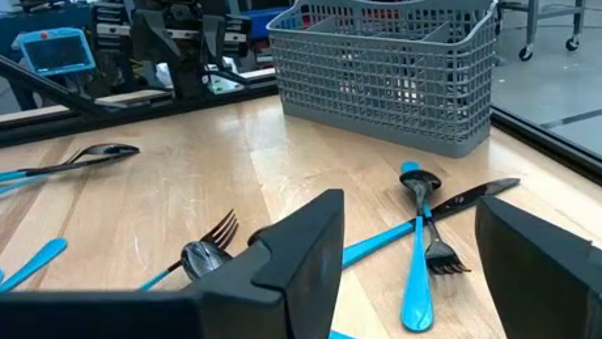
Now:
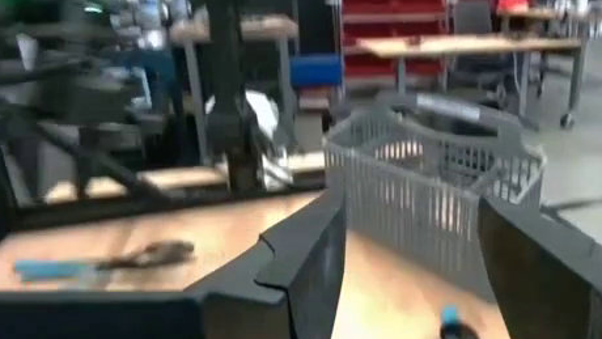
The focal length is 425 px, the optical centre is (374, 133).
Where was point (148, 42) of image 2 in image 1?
out of view
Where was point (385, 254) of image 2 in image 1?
[342, 132]
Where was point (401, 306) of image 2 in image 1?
[359, 168]
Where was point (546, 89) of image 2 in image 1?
[504, 26]
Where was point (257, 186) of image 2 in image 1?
[203, 91]
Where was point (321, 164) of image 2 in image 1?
[271, 71]
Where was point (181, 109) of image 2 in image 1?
[130, 74]
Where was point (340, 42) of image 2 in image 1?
out of view
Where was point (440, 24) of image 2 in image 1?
out of view
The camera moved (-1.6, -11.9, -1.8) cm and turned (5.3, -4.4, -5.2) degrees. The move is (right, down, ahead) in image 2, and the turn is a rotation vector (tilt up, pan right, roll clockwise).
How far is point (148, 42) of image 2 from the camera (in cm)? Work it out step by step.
In image 1: out of view, so can't triangulate
Estimated depth ≈ 255.2 cm
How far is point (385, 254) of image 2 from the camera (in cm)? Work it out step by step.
In image 1: (342, 132)
Lens distortion: small
With the camera's turn undone = (342, 132) rotated by (-5.3, 4.4, 5.2) degrees = (373, 170)
Shift in y = 170 - 254 = -84 px
Pixels from centre = 170 - 133 = 37 px
Depth = (focal length * move down - pixels from centre * move ahead) / shift = (425 * (-11.9) - 37 * (-1.8)) / (-84) = (-5057.5 - (-66.6)) / (-84) = -4990.9 / (-84) = 59.4 cm
